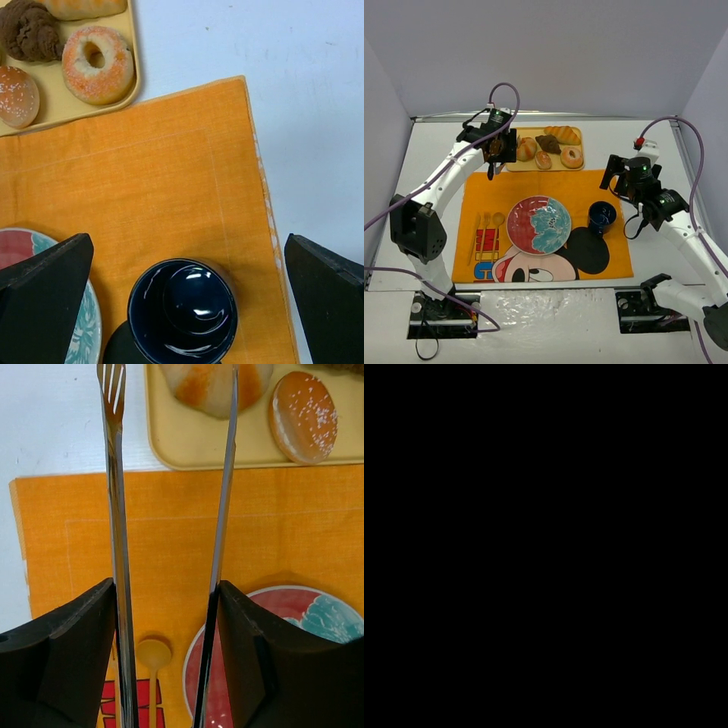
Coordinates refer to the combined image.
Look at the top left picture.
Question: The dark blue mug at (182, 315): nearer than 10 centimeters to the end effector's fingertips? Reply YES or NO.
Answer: NO

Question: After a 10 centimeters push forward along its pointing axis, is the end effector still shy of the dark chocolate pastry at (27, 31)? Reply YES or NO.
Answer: YES

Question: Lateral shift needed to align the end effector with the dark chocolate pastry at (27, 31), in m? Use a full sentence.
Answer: The lateral offset of the dark chocolate pastry at (27, 31) from the gripper fingertips is 0.188 meters to the left.

